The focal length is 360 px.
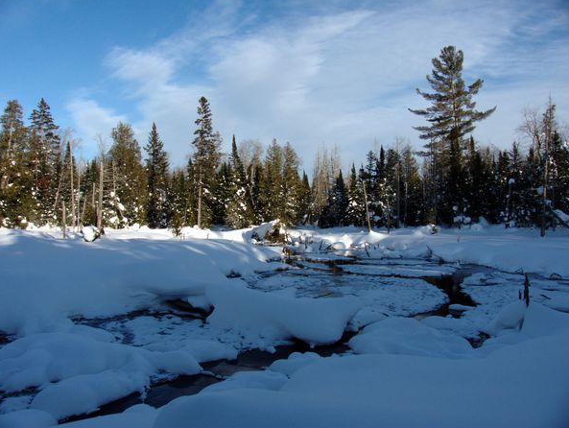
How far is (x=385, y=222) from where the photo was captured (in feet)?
139

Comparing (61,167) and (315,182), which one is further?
(315,182)

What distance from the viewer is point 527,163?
110 ft

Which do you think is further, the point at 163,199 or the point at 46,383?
the point at 163,199

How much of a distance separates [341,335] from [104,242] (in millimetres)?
11125

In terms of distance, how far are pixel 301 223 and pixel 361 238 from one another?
21.5 meters

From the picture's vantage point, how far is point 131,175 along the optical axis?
1559 inches

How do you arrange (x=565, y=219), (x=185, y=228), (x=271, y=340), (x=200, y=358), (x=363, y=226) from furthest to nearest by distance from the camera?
1. (x=363, y=226)
2. (x=185, y=228)
3. (x=565, y=219)
4. (x=271, y=340)
5. (x=200, y=358)

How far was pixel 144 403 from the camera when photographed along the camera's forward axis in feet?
16.1

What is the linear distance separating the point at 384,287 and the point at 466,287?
10.4 feet

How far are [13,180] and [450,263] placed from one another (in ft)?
98.7

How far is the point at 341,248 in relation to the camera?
105 ft

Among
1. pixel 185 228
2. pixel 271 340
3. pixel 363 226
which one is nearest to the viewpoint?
pixel 271 340

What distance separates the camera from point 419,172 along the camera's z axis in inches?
2545

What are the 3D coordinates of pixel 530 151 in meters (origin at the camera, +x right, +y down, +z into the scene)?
(22.26, -5.70, 32.50)

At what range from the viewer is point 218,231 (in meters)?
36.7

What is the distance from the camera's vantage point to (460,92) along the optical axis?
37.6 m

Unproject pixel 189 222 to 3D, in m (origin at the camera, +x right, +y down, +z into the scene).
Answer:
(-10.02, 0.86, 37.74)

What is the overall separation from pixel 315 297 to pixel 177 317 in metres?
4.45

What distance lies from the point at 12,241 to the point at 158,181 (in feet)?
105

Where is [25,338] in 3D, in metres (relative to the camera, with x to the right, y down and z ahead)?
(-4.54, 2.18, 6.28)

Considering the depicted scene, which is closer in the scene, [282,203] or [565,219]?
[565,219]

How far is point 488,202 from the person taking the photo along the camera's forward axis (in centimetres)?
3497
